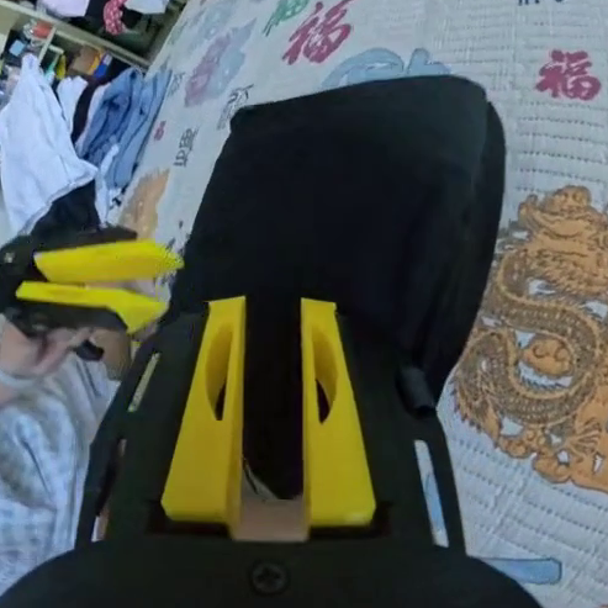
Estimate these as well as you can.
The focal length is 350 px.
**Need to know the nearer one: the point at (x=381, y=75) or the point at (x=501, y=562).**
The point at (x=501, y=562) is closer to the camera.

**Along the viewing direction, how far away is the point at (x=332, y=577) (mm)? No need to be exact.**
That's 44 mm.

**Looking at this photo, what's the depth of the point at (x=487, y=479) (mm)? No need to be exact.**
About 167 mm from the camera.

